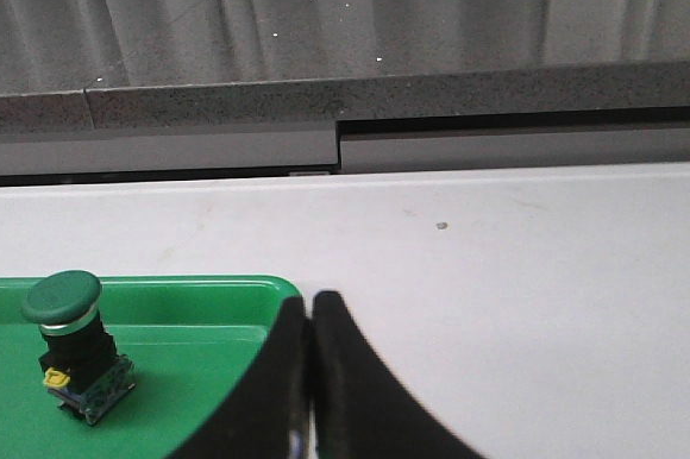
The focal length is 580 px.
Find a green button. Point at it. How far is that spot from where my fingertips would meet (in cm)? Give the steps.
Where the fingertips would meet: at (320, 339), depth ≈ 11.7 cm
Green button: at (73, 344), depth ≈ 29.8 cm
Ahead = object depth - fingertip depth = 29.8 - 11.7 = 18.1 cm
Right of the fingertips ≈ -12.0 cm
Down from the fingertips ≈ 5.1 cm
Distance = √(ahead² + right² + down²) = √(18.1² + (-12.0)² + 5.1²) = 22.3 cm
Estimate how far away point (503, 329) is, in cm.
36.1
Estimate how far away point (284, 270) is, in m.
0.43
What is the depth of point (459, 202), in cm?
49.3
